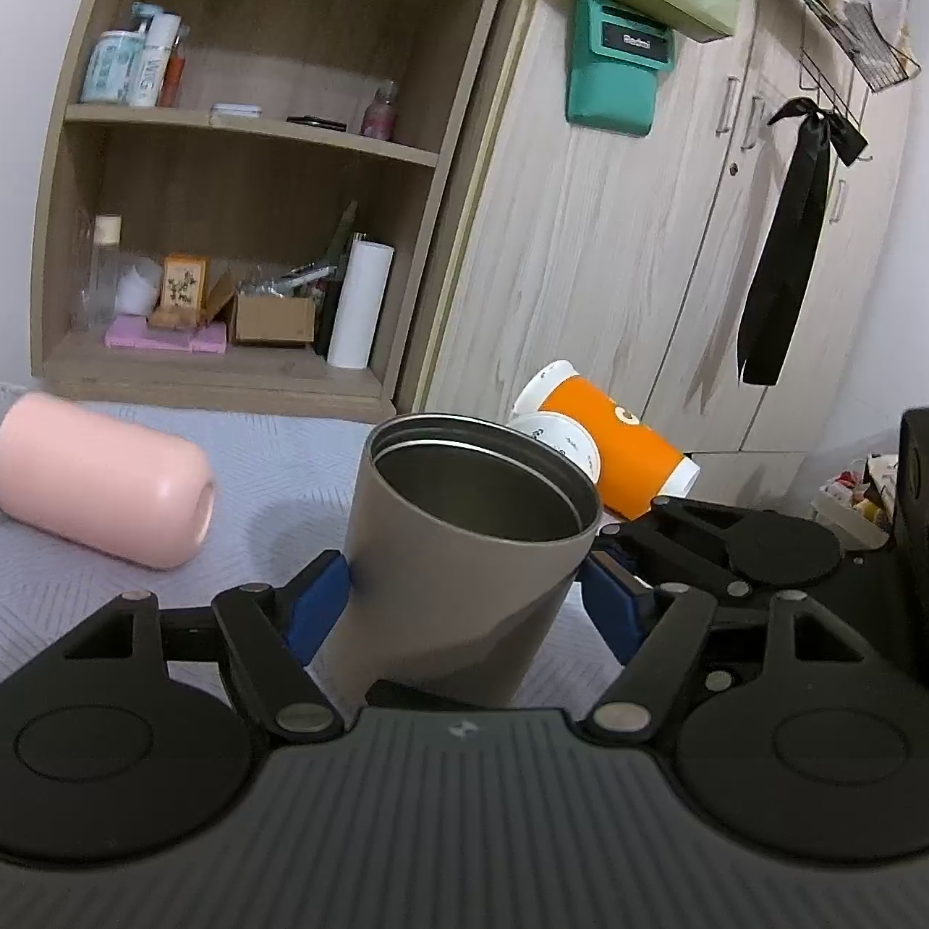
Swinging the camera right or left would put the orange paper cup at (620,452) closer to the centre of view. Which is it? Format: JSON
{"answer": "right"}

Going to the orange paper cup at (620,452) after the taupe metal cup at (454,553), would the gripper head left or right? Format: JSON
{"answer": "right"}

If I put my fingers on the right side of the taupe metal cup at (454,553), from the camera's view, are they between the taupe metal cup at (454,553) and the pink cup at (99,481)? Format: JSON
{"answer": "no"}

